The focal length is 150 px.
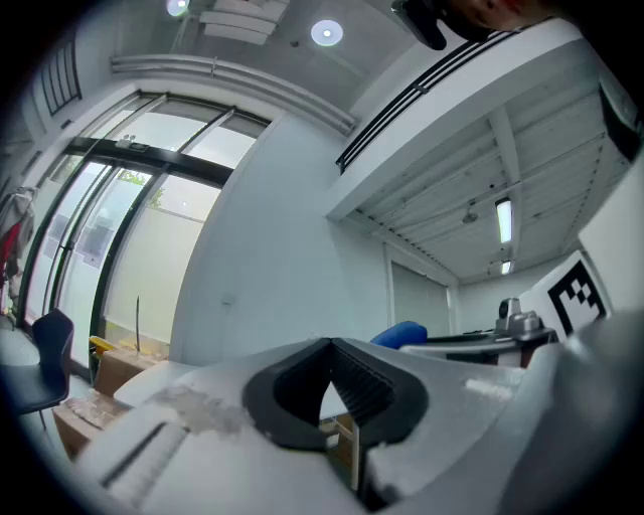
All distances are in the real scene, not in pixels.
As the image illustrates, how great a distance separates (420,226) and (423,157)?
1.160 m

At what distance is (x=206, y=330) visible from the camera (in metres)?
0.859

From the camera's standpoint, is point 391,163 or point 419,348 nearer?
point 419,348

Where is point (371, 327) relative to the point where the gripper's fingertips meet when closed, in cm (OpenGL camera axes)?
(51.1, -71.0, -154.3)

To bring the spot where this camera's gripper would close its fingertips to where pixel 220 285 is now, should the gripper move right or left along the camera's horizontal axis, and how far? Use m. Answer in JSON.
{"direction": "left", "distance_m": 0.807}

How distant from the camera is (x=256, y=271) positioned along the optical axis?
1.180 m

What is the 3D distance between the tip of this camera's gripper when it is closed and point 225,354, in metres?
1.228

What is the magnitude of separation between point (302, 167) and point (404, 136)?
1.320 metres

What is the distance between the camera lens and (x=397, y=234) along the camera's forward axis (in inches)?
92.50

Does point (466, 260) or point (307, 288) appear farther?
point (466, 260)

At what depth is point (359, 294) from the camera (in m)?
1.696

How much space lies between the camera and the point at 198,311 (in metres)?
0.867

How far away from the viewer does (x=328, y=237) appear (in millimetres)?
1693

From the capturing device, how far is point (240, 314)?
1.027 meters

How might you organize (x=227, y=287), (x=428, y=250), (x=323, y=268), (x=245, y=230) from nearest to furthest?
(x=227, y=287) → (x=245, y=230) → (x=323, y=268) → (x=428, y=250)

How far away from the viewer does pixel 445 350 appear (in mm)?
100

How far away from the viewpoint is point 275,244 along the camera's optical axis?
1.337 meters

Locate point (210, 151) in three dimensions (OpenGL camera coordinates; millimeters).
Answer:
(-1628, 1553, -1540)

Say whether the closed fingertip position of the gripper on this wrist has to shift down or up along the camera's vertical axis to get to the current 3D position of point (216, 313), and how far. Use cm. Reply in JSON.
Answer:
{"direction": "down", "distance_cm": 32.1}

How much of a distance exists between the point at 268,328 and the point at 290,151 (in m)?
2.172

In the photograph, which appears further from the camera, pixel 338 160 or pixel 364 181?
pixel 338 160

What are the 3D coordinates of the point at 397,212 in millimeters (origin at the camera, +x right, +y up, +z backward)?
(960, 669, -1903)

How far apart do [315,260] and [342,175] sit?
1.037 metres

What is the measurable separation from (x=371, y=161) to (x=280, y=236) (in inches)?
43.65

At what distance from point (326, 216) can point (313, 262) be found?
617mm

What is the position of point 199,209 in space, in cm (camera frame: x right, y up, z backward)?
(-136.1, 55.9, -130.1)

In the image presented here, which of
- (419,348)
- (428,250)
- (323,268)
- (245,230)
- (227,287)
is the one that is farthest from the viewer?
(428,250)
